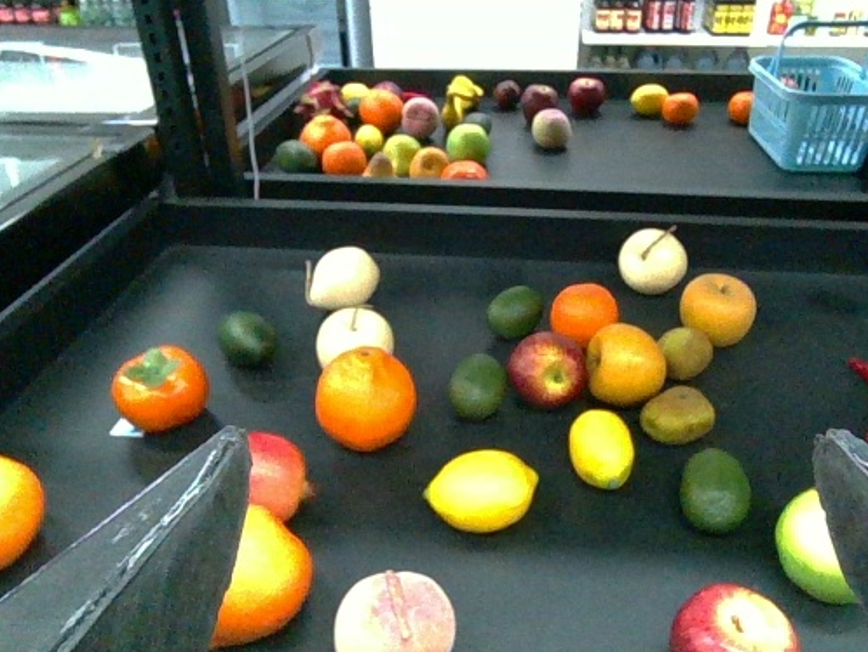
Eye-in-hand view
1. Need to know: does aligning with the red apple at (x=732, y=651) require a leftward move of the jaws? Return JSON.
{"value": false}
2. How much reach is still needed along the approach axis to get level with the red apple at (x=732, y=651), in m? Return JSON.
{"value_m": 0.204}
